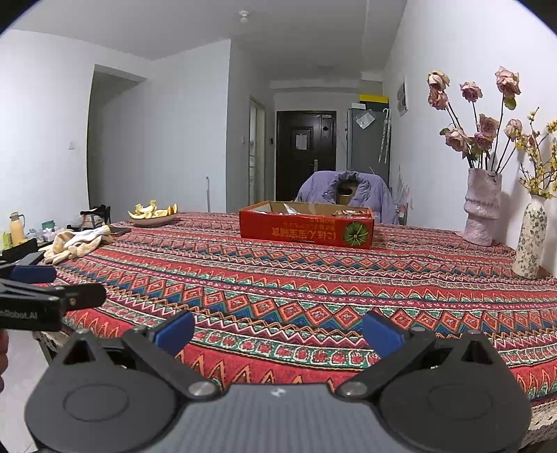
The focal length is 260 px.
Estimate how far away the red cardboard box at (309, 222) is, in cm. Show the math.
Physical size ≈ 32.2 cm
Endpoints: (239, 216), (373, 228)
Size in the image = √((373 − 239)² + (228 − 216)²) = 135 px
Distance from the camera = focal length × physical size / size in the image = 260 × 32.2 / 135 = 62.0 cm
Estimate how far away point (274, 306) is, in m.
0.332
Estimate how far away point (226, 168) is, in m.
3.012
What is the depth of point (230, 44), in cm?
246.8
